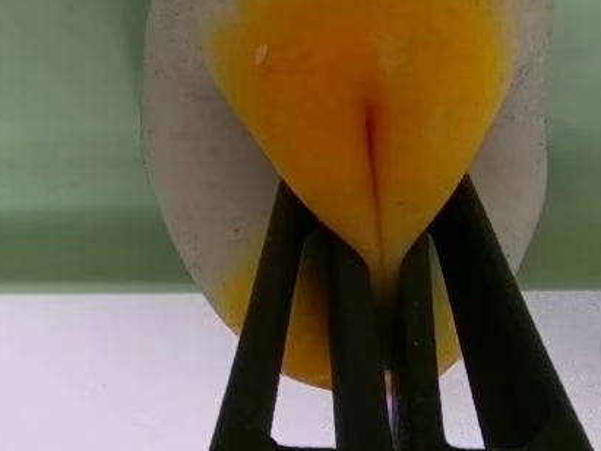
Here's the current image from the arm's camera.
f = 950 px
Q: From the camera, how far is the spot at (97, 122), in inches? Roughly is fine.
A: 6 inches
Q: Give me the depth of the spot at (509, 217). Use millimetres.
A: 126 millimetres
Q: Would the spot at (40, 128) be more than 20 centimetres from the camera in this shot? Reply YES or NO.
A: NO
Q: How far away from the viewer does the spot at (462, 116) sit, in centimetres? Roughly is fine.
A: 9 centimetres
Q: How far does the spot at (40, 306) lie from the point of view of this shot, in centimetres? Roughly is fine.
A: 18 centimetres
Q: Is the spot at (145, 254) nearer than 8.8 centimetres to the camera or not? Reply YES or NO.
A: NO
